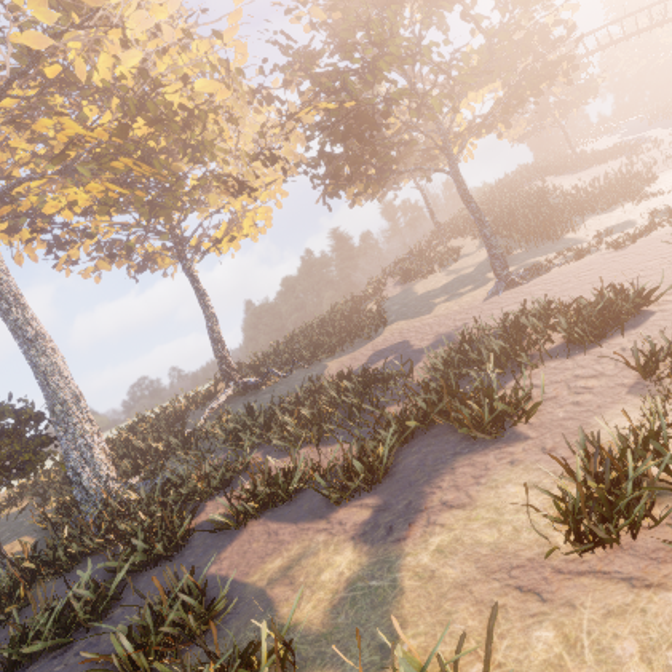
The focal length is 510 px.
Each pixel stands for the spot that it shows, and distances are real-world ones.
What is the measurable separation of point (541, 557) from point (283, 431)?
38.2 feet

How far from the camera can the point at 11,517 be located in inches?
864

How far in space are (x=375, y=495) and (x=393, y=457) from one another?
100cm

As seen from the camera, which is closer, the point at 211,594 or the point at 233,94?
the point at 211,594

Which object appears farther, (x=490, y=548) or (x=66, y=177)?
(x=66, y=177)

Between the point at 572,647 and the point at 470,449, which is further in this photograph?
the point at 470,449

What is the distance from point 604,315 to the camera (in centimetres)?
1343

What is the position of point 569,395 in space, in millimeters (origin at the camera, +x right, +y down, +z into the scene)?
(5235, 1307, 11063)

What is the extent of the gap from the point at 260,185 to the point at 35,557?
19486mm

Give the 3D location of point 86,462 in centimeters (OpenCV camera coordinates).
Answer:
(-807, 411, 1760)

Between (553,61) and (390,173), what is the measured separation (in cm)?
913

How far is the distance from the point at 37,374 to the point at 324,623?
14.8 m

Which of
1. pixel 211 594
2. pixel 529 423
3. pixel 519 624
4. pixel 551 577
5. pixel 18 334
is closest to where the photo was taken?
pixel 519 624

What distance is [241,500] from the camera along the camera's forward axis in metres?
13.1

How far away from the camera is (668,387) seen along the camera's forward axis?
9922 mm

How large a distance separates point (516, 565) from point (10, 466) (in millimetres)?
16184

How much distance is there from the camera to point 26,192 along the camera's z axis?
25063mm

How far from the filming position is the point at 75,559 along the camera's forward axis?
1459cm

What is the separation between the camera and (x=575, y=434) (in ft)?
31.4

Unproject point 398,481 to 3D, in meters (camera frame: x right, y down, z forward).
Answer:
(1.35, 3.02, 10.71)

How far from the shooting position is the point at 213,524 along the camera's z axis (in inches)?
519

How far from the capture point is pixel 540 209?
3595 cm

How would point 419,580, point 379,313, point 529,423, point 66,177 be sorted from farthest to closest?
point 379,313 > point 66,177 > point 529,423 > point 419,580
